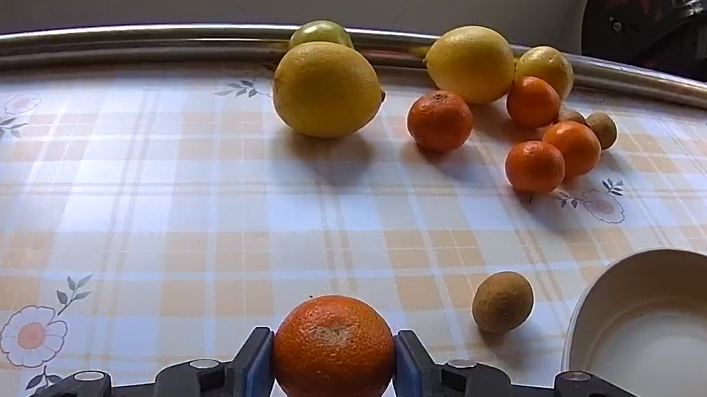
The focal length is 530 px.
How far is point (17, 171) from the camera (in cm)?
25.9
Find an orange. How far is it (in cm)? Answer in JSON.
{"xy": [334, 349], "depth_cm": 13.3}
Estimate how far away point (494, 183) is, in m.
0.30
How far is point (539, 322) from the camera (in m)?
0.23
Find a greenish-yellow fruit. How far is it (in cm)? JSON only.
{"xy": [323, 29], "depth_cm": 32.6}
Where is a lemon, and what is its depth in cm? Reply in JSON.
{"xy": [326, 89], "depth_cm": 27.8}
